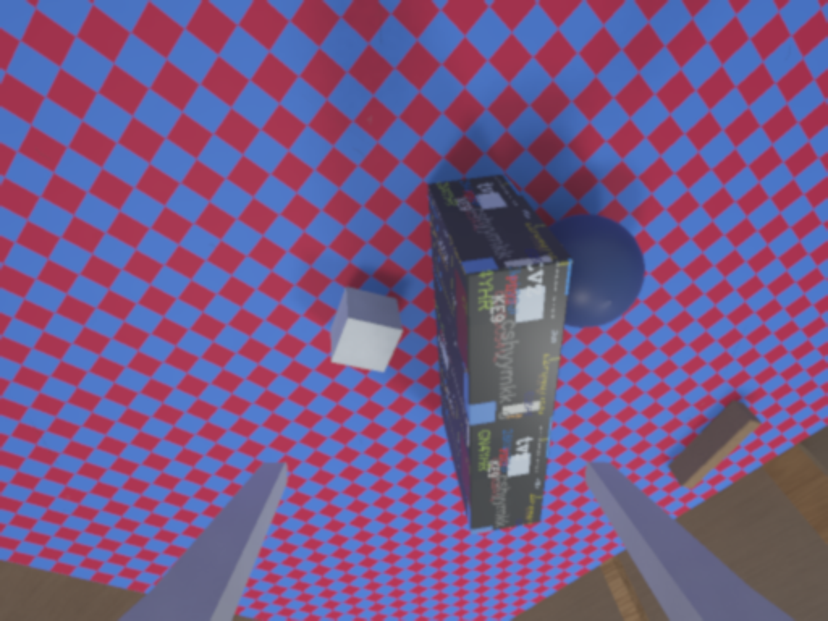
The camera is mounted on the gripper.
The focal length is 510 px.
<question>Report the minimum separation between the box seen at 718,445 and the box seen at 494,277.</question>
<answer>17.2 centimetres</answer>
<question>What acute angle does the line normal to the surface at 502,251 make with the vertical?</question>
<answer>90 degrees</answer>
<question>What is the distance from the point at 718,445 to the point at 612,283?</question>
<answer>23.1 centimetres</answer>
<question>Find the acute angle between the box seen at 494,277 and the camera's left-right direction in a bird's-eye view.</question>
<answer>86 degrees</answer>
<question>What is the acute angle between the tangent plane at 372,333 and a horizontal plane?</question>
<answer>1 degree</answer>
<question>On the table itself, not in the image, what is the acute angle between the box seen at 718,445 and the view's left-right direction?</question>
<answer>67 degrees</answer>
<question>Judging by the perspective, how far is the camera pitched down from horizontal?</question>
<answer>54 degrees</answer>
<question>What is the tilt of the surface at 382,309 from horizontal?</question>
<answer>90 degrees</answer>
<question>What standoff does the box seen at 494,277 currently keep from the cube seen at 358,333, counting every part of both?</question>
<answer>2.1 centimetres</answer>
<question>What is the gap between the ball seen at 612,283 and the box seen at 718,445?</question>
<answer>18.1 centimetres</answer>
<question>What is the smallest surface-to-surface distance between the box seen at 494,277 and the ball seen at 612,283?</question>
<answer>0.5 centimetres</answer>
